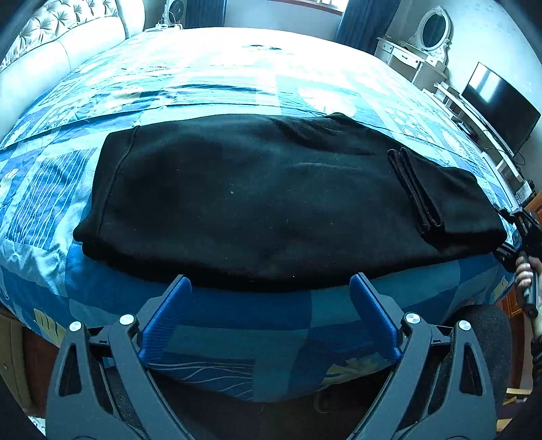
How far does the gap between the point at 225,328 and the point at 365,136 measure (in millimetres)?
296

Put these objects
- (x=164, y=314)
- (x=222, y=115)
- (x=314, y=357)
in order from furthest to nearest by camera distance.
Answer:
(x=222, y=115), (x=314, y=357), (x=164, y=314)

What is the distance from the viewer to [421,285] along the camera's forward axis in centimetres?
17.0

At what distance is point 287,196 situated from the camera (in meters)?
0.172

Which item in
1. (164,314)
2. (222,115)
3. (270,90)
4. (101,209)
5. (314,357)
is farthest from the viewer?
(270,90)

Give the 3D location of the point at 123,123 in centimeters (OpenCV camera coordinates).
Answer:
(-23.1, -15.0, 24.3)

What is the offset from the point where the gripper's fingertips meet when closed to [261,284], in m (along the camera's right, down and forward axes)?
(-0.006, 0.011, 0.010)

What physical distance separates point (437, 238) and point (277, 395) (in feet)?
0.845

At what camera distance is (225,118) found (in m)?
0.209

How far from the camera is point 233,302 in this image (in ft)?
0.465

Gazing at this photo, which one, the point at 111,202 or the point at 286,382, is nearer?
the point at 111,202

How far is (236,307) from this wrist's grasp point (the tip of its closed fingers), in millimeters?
40

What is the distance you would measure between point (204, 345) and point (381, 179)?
9.80 inches

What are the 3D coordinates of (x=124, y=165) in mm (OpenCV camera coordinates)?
(-132, -48, 150)

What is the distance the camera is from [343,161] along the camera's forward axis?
0.224m

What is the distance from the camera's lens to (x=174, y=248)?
0.433 ft

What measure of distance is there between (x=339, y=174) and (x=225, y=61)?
1.587ft

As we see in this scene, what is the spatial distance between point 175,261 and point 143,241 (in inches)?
1.13

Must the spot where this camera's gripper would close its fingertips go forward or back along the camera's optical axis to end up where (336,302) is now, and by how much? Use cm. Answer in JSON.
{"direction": "forward", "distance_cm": 2.3}

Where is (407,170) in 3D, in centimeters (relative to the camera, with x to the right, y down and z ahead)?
(18.2, -6.4, 23.1)

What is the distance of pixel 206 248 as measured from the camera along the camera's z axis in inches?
5.41

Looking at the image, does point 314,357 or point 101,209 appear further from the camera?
point 314,357

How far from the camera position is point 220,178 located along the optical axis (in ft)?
0.546

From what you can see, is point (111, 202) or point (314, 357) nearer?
point (111, 202)

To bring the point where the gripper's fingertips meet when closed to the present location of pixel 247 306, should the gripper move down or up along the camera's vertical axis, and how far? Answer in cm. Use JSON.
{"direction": "down", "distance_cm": 2.9}

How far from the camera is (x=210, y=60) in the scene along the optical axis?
43.6cm

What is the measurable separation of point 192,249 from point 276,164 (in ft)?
0.350
